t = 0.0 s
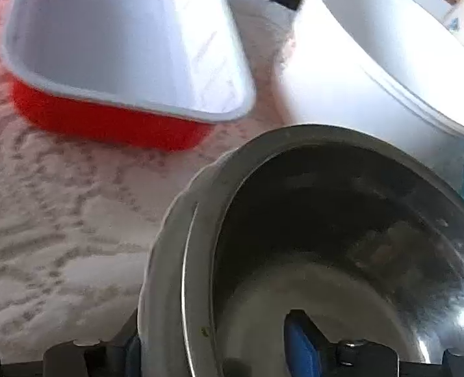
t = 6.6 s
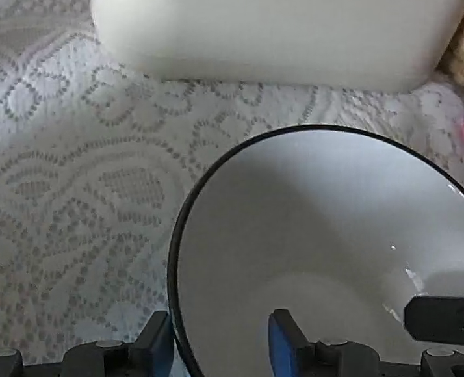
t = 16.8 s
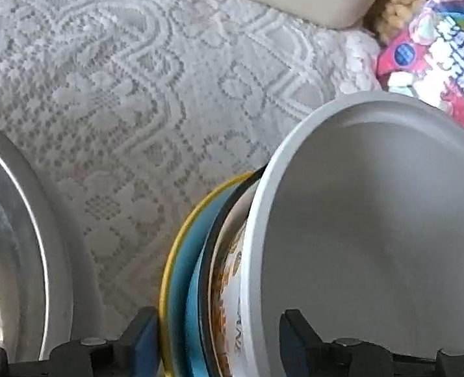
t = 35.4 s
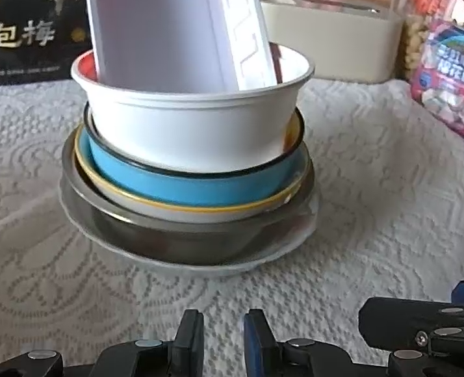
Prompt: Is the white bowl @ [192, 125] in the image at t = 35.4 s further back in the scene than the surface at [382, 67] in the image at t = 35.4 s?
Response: No

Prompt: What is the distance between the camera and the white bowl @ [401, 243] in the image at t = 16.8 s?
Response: It's roughly 199 mm from the lens.

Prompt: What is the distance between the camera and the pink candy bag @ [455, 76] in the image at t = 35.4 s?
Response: Roughly 596 mm from the viewpoint.

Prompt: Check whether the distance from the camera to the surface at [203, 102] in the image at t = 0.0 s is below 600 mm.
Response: Yes

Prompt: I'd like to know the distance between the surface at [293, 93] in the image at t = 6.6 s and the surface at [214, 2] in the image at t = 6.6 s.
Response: It's about 91 mm.

